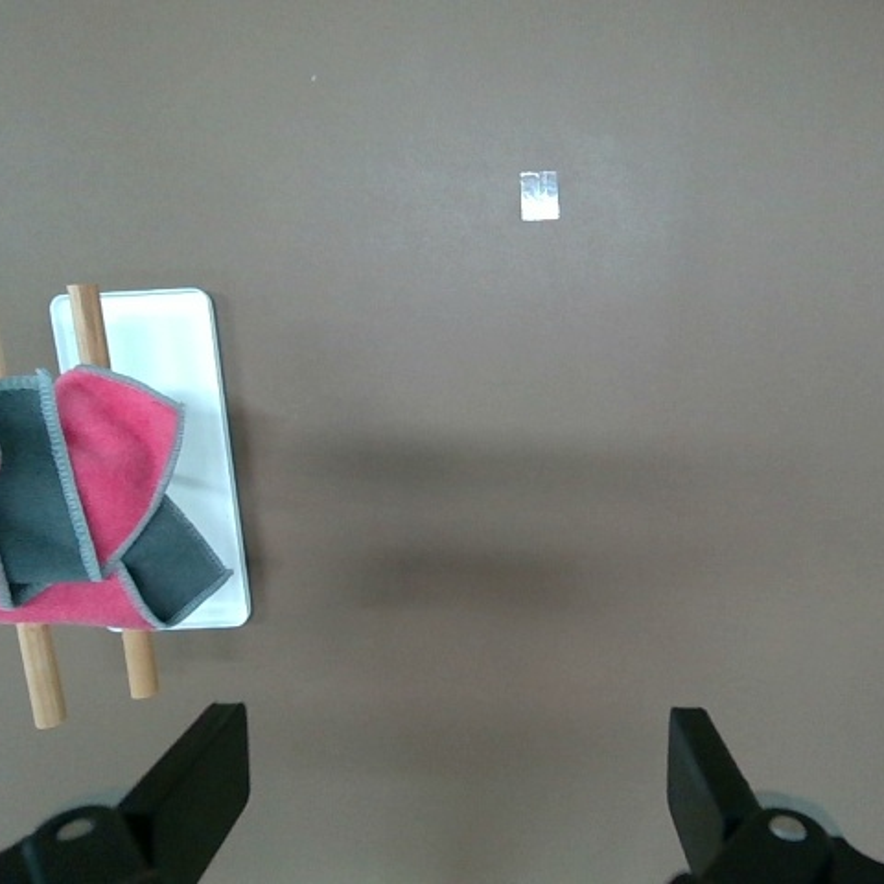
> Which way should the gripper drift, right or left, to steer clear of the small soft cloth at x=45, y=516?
Right.
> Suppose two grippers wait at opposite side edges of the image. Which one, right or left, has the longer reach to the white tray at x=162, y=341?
Right.
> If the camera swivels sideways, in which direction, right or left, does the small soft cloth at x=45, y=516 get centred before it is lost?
Left.
